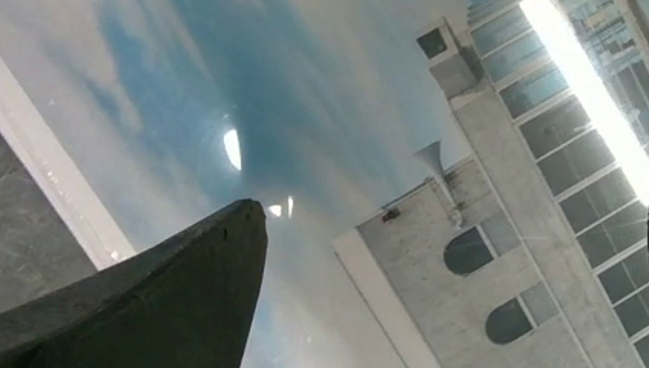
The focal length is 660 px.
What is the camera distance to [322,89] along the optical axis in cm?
25.0

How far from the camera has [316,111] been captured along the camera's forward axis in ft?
0.826

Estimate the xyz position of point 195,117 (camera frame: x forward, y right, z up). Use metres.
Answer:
(0.253, -0.045, 0.025)

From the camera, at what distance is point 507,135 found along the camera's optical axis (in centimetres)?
25.2

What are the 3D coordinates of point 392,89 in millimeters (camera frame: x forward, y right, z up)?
(249, 26, 36)

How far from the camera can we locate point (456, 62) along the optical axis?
0.246 meters

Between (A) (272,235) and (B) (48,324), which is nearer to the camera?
(B) (48,324)

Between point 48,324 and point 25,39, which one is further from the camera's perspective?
point 25,39

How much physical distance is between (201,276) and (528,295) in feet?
0.595

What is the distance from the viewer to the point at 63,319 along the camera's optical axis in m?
0.090

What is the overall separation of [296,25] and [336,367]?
0.133 metres

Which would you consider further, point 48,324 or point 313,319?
point 313,319

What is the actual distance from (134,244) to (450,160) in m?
0.120

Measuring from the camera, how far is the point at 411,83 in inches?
9.79

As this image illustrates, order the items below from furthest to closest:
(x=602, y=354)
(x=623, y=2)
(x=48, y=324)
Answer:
1. (x=602, y=354)
2. (x=623, y=2)
3. (x=48, y=324)

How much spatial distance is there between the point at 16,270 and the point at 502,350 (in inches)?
7.30

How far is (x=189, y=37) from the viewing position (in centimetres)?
24.7

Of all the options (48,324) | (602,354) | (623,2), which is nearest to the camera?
(48,324)

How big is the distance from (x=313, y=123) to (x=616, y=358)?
16.1 centimetres

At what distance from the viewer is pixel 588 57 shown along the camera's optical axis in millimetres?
245

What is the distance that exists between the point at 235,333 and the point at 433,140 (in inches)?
5.45

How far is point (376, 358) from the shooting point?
0.889 feet

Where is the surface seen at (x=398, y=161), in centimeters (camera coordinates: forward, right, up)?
(25.5, 2.9, 0.9)
